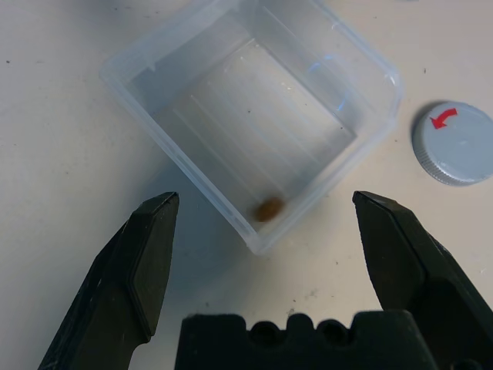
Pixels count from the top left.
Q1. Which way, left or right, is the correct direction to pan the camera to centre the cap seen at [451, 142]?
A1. right

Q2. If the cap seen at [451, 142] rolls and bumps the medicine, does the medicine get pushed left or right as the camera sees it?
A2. left

